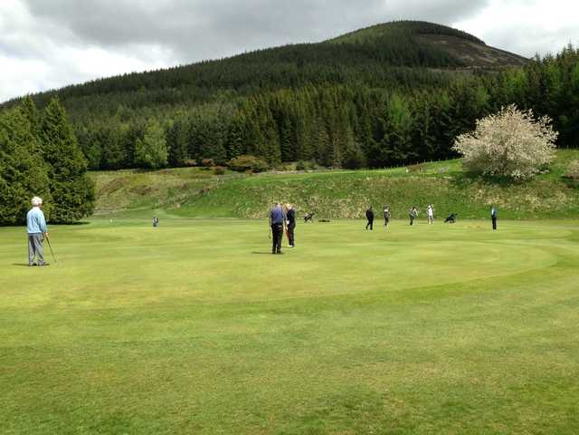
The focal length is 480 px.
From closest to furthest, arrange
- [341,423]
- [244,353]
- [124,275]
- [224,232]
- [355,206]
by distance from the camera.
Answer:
[341,423] < [244,353] < [124,275] < [224,232] < [355,206]

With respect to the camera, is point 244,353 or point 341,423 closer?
point 341,423

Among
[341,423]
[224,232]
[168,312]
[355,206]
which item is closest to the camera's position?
[341,423]

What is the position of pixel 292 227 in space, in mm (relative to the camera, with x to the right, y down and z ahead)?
(192, 631, 29109)

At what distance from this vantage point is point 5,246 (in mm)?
34594

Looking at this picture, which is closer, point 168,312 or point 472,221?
point 168,312

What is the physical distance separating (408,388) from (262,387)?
215cm

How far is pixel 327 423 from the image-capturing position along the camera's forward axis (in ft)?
19.5

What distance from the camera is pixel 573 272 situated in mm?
17766

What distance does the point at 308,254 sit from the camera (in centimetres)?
2480

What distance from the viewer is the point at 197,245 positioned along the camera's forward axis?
3169 centimetres

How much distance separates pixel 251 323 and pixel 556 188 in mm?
76054

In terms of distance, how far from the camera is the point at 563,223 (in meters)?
58.5

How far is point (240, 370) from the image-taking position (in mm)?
7812

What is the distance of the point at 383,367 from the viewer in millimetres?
7957

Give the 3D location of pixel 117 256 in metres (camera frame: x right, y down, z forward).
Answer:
(-8.95, 2.00, 24.92)

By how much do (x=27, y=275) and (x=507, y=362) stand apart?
54.7 feet

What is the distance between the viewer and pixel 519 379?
24.3ft

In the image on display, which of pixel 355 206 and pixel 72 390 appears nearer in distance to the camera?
pixel 72 390

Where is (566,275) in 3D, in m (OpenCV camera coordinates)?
(9.95, 2.06, 17.22)

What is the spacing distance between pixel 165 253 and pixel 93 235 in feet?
73.0

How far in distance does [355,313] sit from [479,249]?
1636cm

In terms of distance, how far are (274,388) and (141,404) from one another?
6.13ft
